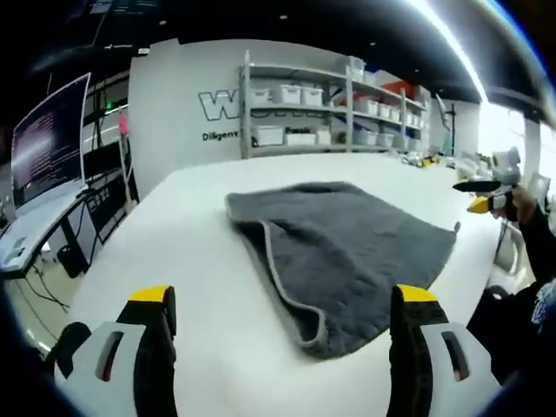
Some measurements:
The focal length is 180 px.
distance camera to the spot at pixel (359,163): 916 millimeters
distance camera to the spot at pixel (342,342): 120 millimeters
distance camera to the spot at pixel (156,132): 2026 millimeters
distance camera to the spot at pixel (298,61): 2350 millimeters
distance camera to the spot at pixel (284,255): 225 millimeters
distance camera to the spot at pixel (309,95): 2062 millimeters
